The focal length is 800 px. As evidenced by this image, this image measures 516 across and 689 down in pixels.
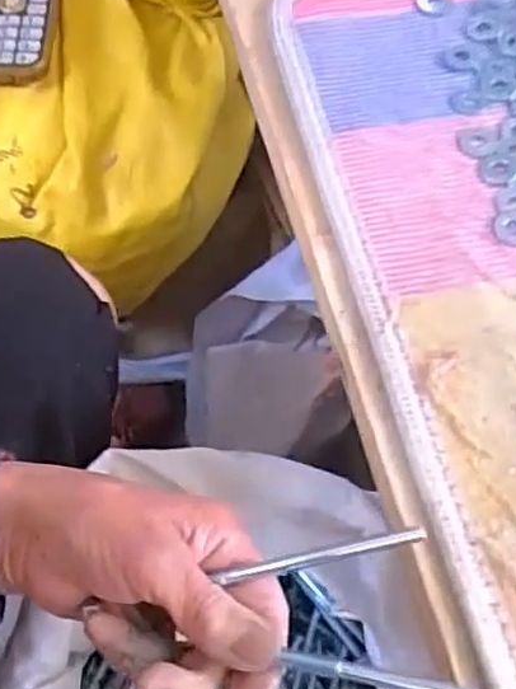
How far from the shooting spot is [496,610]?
0.32m

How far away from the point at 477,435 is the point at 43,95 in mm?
351

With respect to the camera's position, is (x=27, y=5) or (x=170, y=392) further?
(x=170, y=392)

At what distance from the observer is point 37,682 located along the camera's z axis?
406mm

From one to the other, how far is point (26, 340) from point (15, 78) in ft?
0.64

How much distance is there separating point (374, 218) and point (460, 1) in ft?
0.57

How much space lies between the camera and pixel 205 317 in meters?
0.66

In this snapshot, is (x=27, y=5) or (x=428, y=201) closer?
(x=428, y=201)

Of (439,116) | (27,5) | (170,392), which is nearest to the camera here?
(439,116)

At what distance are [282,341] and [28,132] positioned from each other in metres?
0.28

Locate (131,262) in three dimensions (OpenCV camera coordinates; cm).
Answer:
(-9.0, -5.7, 55.7)

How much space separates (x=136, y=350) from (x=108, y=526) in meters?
0.44

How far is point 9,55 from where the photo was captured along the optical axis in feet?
1.68

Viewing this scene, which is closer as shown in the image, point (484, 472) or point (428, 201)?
point (484, 472)

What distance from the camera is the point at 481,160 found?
16.99 inches

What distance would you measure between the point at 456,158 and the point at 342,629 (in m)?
0.30

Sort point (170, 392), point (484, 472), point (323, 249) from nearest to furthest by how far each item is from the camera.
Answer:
point (484, 472)
point (323, 249)
point (170, 392)

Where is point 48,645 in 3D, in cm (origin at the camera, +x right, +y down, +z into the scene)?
(-11.2, 16.0, 41.0)

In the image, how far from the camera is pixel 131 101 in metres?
0.52

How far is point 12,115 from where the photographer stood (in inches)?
20.39

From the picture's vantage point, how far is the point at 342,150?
0.43 metres

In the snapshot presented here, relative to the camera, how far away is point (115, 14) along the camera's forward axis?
21.53 inches

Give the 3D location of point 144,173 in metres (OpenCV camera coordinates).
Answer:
(-0.075, -0.111, 0.519)
